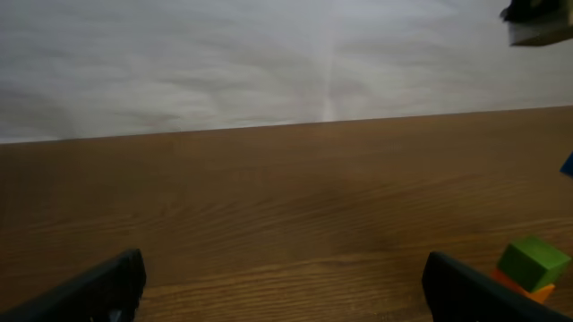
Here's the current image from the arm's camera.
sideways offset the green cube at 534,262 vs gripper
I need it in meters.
0.180 right
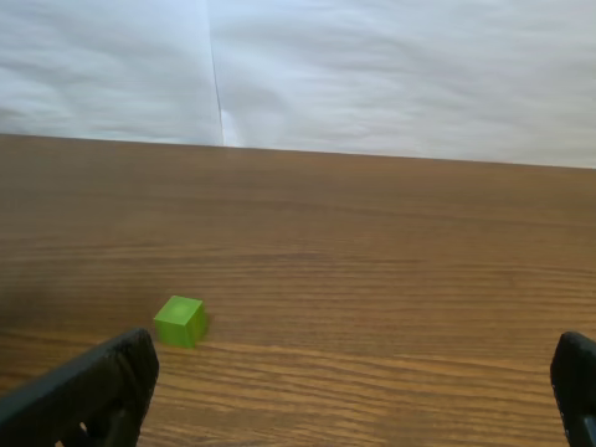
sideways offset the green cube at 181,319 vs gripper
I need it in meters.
0.136 left
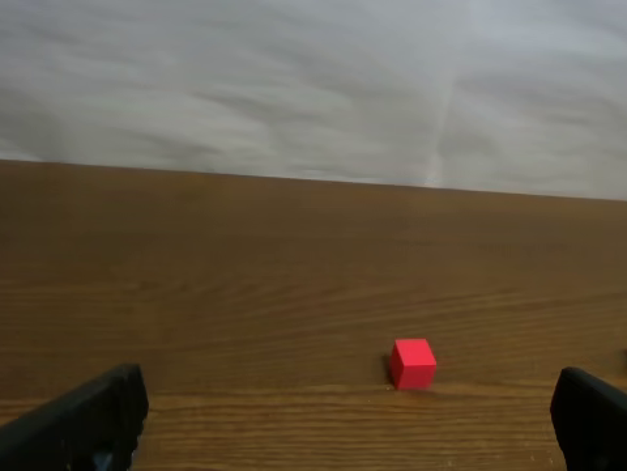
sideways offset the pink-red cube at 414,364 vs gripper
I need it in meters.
0.047 right
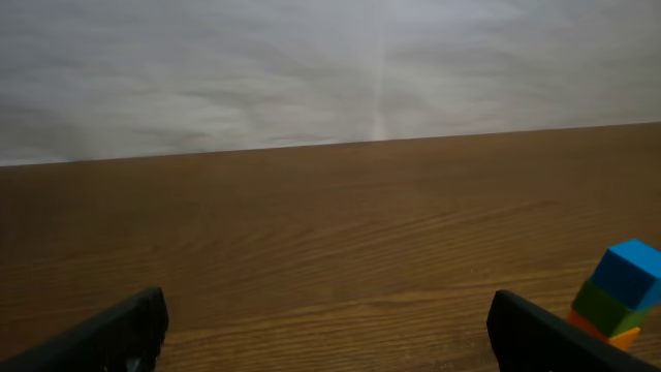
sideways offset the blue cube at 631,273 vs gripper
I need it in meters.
0.184 right
